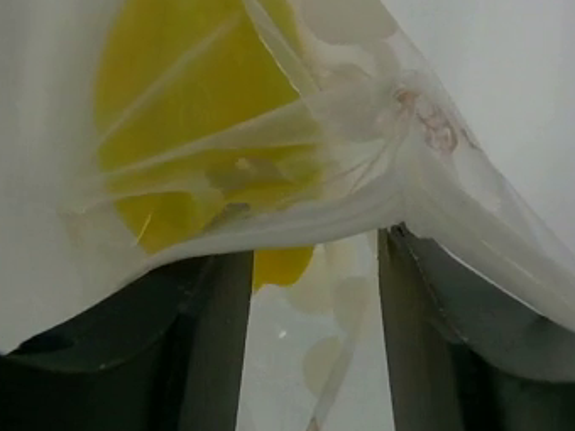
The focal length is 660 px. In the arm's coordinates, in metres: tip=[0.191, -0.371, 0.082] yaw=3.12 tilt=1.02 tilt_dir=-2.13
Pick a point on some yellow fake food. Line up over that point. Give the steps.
Yellow fake food: pixel (188, 71)
Where the gripper would land: (171, 191)
Error right in the picture ≈ -0.005 m (measured in the arm's xy plane; from this camera angle, the point appears right of the landing spot)
Error up in the picture ≈ 0.036 m
Picture right, in the arm's axes = (cos(yaw), sin(yaw)) = (cos(3.12), sin(3.12)) = (-1.000, 0.022)
Picture up, in the arm's axes = (-sin(yaw), cos(yaw)) = (-0.022, -1.000)
Move = error right × picture right + error up × picture up = -0.005 × (-1.000, 0.022) + 0.036 × (-0.022, -1.000) = (0.004, -0.036) m
New position = tip + move = (0.191, -0.371) + (0.004, -0.036) = (0.195, -0.407) m
Length of the move = √(0.004² + (-0.036)²) = 0.036 m
Lined up already (within 0.02 m)? 0.036 ≥ 0.02, so no
